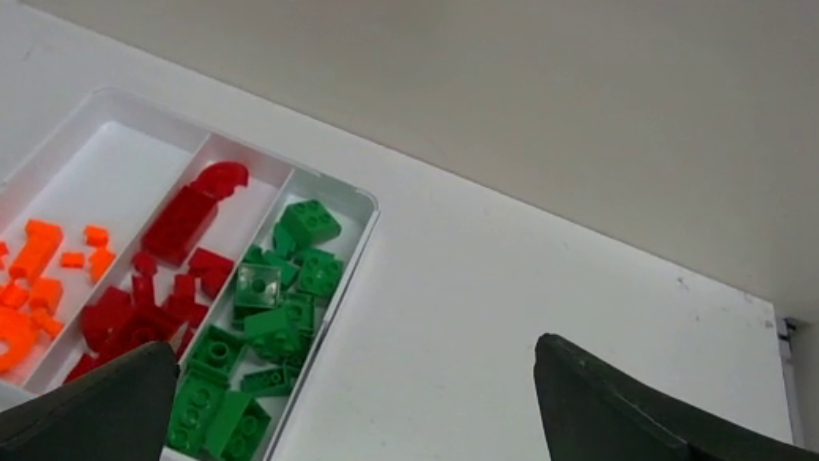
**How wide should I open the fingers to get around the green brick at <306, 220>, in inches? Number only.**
1.4

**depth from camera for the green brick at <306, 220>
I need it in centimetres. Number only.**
51.0

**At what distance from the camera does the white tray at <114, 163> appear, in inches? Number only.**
21.3

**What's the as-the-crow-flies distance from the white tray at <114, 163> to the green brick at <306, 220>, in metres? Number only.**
0.181

